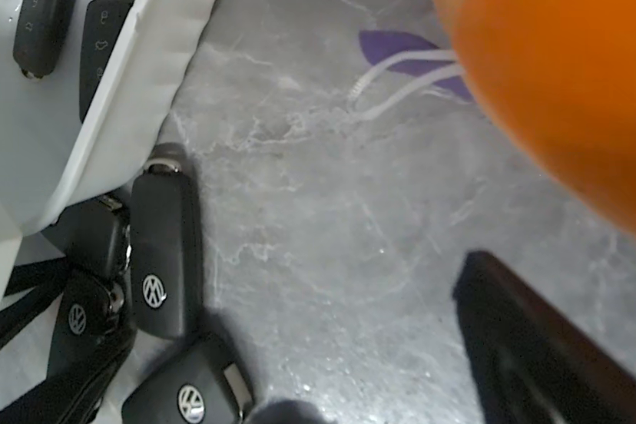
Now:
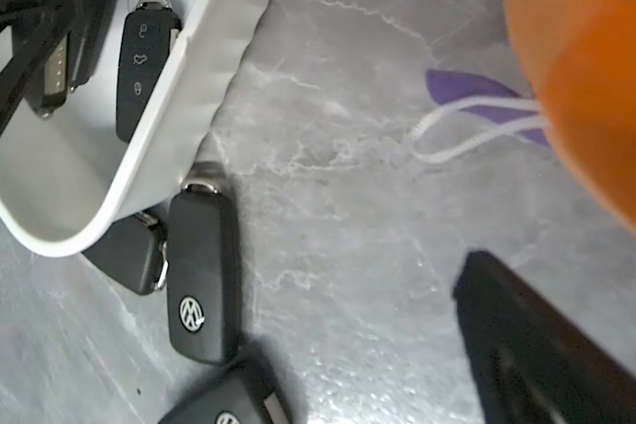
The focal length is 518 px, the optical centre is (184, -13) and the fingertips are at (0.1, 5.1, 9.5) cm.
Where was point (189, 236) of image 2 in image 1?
[150, 215]
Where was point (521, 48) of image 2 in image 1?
[438, 1]
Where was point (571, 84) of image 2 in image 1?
[474, 27]
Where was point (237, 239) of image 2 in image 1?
[198, 216]
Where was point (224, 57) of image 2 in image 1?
[180, 36]
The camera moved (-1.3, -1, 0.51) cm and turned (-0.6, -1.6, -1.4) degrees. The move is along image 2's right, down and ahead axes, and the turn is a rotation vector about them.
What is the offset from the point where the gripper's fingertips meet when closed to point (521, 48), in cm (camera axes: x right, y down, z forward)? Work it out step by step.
Match in image 1: (438, 1)
Lens distortion: small
Without the rotation = (438, 1) rotated by (0.6, 1.6, 1.4) degrees = (456, 2)
Parallax in x = 456 - 521 = -65 px
Pixels from centre = 456 - 184 = 272 px
Depth = (focal length × move right - pixels from centre × move ahead) / parallax = (518 × (-1.3) - 272 × 0.51) / (-65) = (-673.4 - 138.72) / (-65) = -812.12 / (-65) = 12.5 cm
Right of the camera = (x - centre x) × depth / focal length = (521 - 184) × 12.5 / 518 = 8.1 cm
Down from the camera = (y - centre y) × depth / focal length = (48 - (-13)) × 12.5 / 518 = 1.5 cm
Offset = (right, down, depth) - fingertips = (8.1, 1.5, 12.5) - (0.1, 5.1, 9.5) = (8.0, -3.6, 3.0) cm
Would the fingertips close on that exact spot? no
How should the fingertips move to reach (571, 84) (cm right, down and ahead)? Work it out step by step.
Match in image 1: (474, 27)
Lens distortion: small
Without the rotation = (474, 27) rotated by (0.6, 1.6, 1.4) degrees = (492, 30)
Parallax in x = 492 - 571 = -79 px
Pixels from centre = 492 - 184 = 308 px
Depth = (focal length × move right - pixels from centre × move ahead) / parallax = (518 × (-1.3) - 308 × 0.51) / (-79) = (-673.4 - 157.08) / (-79) = -830.48 / (-79) = 10.5 cm
Right of the camera = (x - centre x) × depth / focal length = (571 - 184) × 10.5 / 518 = 7.8 cm
Down from the camera = (y - centre y) × depth / focal length = (84 - (-13)) × 10.5 / 518 = 2.0 cm
Offset = (right, down, depth) - fingertips = (7.8, 2.0, 10.5) - (0.1, 5.1, 9.5) = (7.7, -3.1, 1.0) cm
Would the fingertips close on that exact spot? no
